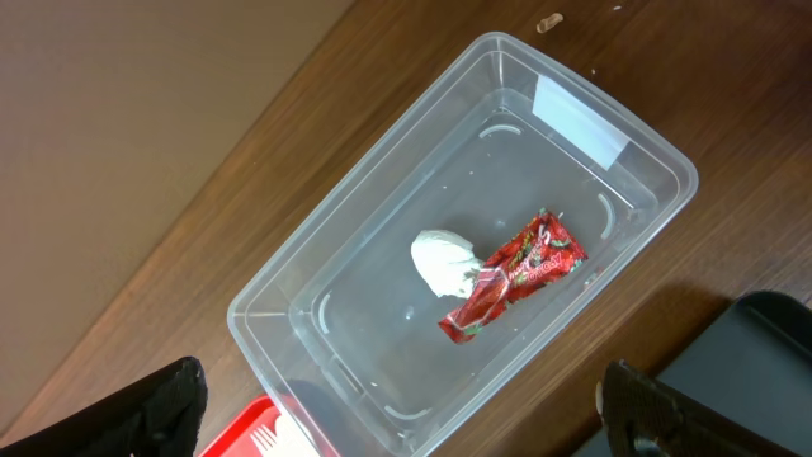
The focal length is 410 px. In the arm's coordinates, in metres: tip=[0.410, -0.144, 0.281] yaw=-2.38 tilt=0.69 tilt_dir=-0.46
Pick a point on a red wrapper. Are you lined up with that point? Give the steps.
Red wrapper: at (518, 272)
Where the gripper would land if lowered vertically: (492, 331)
Gap right in the image ≈ 0.025 m
Gap up in the image ≈ 0.051 m
Image right, in the arm's axes = (cos(yaw), sin(yaw)) = (cos(-2.38), sin(-2.38)) = (-0.724, -0.690)
Image up, in the arm's axes = (-sin(yaw), cos(yaw)) = (0.690, -0.724)
Move = gap right × image right + gap up × image up = 0.025 × (-0.724, -0.690) + 0.051 × (0.690, -0.724) = (0.017, -0.054) m
Goal = tip + move = (0.410, -0.144) + (0.017, -0.054) = (0.427, -0.198) m
Distance to move = √(0.017² + (-0.054)²) = 0.057 m
Lined up (within 0.02 m)? 0.057 ≥ 0.02, so no
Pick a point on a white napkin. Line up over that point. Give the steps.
White napkin: at (443, 264)
Where the gripper would land if lowered vertically: (492, 331)
Gap right in the image ≈ -0.036 m
Gap up in the image ≈ 0.056 m
Image right, in the arm's axes = (cos(yaw), sin(yaw)) = (cos(-2.38), sin(-2.38)) = (-0.724, -0.690)
Image up, in the arm's axes = (-sin(yaw), cos(yaw)) = (0.690, -0.724)
Move = gap right × image right + gap up × image up = -0.036 × (-0.724, -0.690) + 0.056 × (0.690, -0.724) = (0.065, -0.016) m
Goal = tip + move = (0.410, -0.144) + (0.065, -0.016) = (0.475, -0.160) m
Distance to move = √(0.065² + (-0.016)²) = 0.067 m
Already lined up (within 0.02 m)? 0.067 ≥ 0.02, so no
